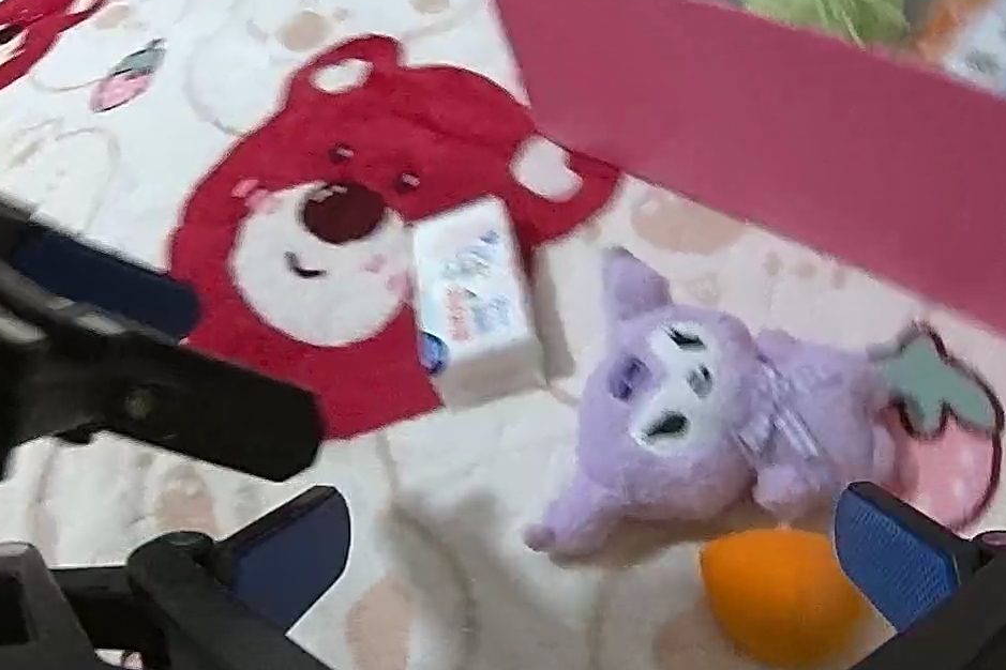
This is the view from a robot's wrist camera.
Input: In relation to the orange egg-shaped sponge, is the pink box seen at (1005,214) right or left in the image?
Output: right
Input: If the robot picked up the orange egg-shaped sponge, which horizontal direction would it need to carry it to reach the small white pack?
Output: left
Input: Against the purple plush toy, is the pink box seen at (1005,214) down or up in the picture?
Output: up
